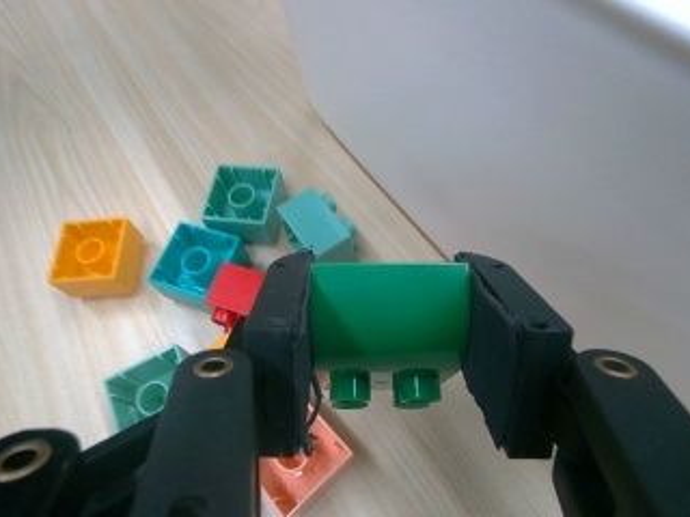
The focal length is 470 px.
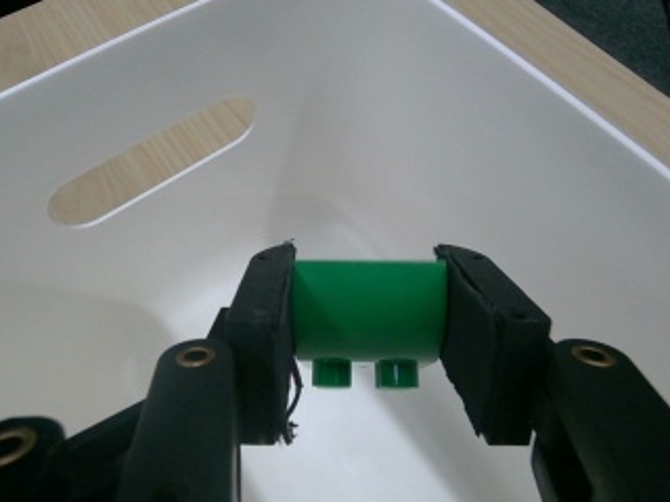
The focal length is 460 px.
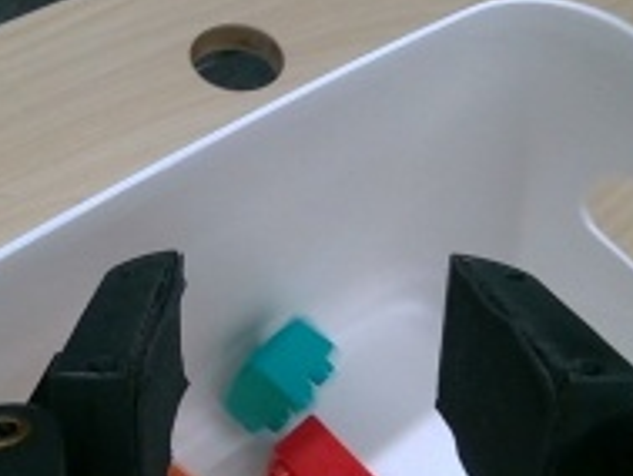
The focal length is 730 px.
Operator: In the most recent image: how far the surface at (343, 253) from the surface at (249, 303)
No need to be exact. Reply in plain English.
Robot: Just about 41 millimetres.
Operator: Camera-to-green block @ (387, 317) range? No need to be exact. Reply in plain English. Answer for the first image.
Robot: About 83 millimetres.
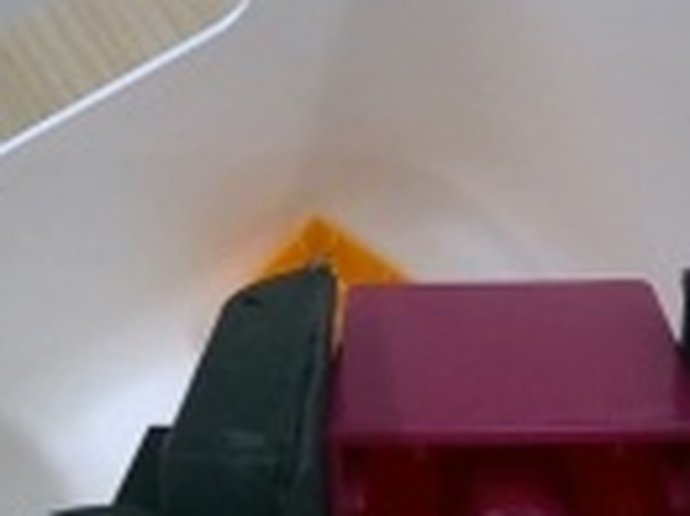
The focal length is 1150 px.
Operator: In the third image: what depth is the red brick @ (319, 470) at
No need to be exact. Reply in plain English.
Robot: About 235 millimetres.
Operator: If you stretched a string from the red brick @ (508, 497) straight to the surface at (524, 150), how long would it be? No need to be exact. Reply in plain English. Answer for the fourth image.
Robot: It comes to 158 millimetres.
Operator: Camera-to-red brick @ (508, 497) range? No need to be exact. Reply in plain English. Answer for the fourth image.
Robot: 87 millimetres, roughly.
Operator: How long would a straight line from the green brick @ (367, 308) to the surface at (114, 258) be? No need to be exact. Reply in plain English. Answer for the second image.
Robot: That's roughly 142 millimetres.
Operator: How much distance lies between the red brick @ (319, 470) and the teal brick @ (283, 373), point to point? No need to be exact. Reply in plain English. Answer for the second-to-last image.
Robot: Best guess: 34 millimetres.
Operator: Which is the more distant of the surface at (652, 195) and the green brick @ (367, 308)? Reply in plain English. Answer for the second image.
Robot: The surface at (652, 195) lies farther out.
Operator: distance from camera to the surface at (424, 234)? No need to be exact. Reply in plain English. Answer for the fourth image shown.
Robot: Around 273 millimetres.
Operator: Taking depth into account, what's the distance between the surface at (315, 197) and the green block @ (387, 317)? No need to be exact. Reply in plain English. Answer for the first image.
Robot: Close to 127 millimetres.
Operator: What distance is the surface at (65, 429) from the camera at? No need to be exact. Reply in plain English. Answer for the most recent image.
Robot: Close to 259 millimetres.
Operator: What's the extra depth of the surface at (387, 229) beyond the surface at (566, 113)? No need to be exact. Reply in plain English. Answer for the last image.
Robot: Something like 53 millimetres.
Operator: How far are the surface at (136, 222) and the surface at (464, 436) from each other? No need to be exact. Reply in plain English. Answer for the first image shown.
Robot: About 189 millimetres.
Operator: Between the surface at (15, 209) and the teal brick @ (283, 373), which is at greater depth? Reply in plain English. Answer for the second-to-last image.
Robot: The surface at (15, 209) lies farther out.
